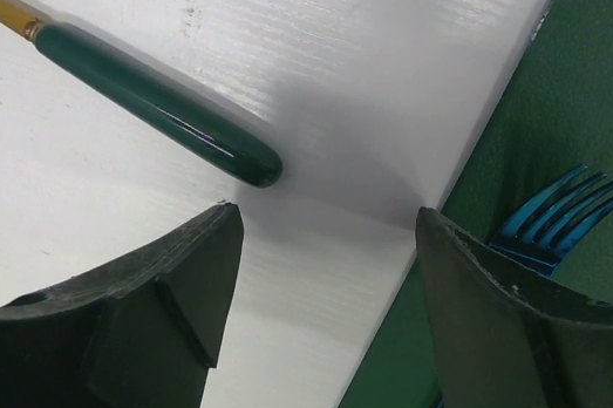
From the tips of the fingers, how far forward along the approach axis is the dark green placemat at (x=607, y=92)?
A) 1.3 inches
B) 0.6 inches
B)
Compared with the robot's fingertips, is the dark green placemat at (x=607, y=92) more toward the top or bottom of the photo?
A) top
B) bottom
A)
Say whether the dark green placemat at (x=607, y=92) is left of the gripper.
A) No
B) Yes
A)
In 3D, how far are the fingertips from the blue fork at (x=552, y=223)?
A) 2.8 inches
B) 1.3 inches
A)
